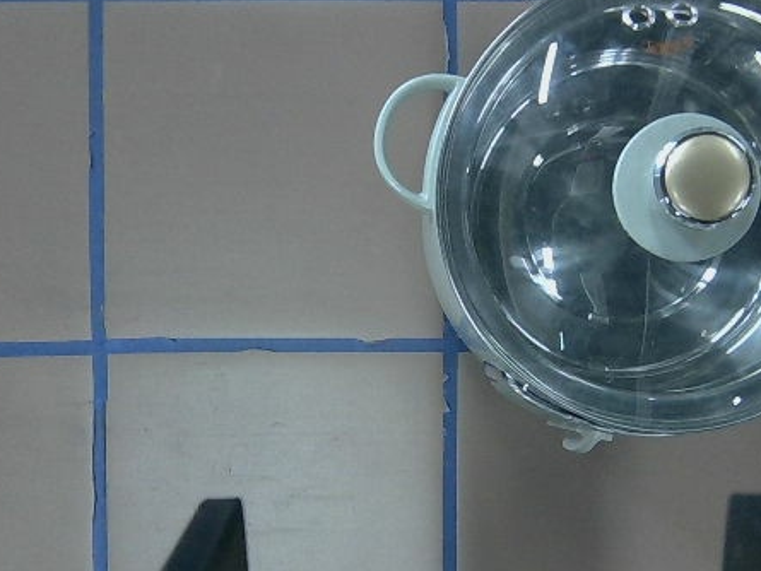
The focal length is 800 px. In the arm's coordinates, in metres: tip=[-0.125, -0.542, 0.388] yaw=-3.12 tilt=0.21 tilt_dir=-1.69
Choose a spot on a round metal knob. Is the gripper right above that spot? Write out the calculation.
Round metal knob: at (707, 170)
Going straight down, the gripper lands at: (440, 382)
Offset right in the picture ≈ 0.112 m
Offset up in the picture ≈ 0.105 m
Picture right, in the arm's axes = (cos(yaw), sin(yaw)) = (cos(-3.12), sin(-3.12)) = (-1.000, -0.022)
Picture up, in the arm's axes = (-sin(yaw), cos(yaw)) = (0.022, -1.000)
Move = offset right × picture right + offset up × picture up = 0.112 × (-1.000, -0.022) + 0.105 × (0.022, -1.000) = (-0.110, -0.107) m
Goal = tip + move = (-0.125, -0.542) + (-0.110, -0.107) = (-0.235, -0.649) m
Length of the move = √((-0.110)² + (-0.107)²) = 0.153 m
Lined up (within 0.02 m)? 0.153 ≥ 0.02, so no
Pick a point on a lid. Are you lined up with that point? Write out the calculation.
Lid: at (669, 192)
Going straight down, the gripper lands at: (440, 382)
Offset right in the picture ≈ 0.096 m
Offset up in the picture ≈ 0.095 m
Picture right, in the arm's axes = (cos(yaw), sin(yaw)) = (cos(-3.12), sin(-3.12)) = (-1.000, -0.022)
Picture up, in the arm's axes = (-sin(yaw), cos(yaw)) = (0.022, -1.000)
Move = offset right × picture right + offset up × picture up = 0.096 × (-1.000, -0.022) + 0.095 × (0.022, -1.000) = (-0.094, -0.097) m
Goal = tip + move = (-0.125, -0.542) + (-0.094, -0.097) = (-0.219, -0.639) m
Length of the move = √((-0.094)² + (-0.097)²) = 0.135 m
Lined up (within 0.02 m)? 0.135 ≥ 0.02, so no
